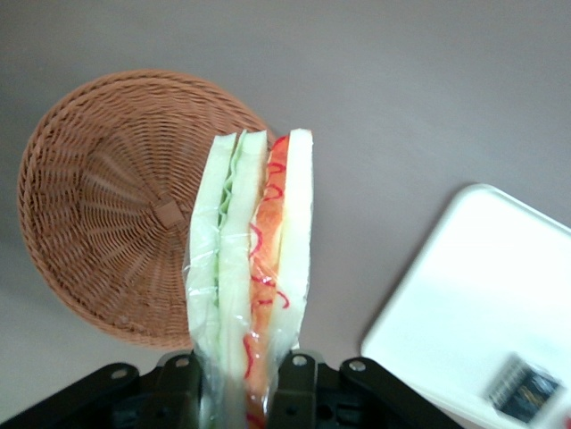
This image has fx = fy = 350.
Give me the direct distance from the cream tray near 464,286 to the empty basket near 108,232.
42.3 cm

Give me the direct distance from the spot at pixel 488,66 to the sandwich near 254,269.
37.0 cm

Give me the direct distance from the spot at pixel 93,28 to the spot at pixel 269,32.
18.5 cm

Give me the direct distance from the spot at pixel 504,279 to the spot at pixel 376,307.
15.4 cm

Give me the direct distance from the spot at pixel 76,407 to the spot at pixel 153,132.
32.4 cm

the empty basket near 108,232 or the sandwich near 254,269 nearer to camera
the sandwich

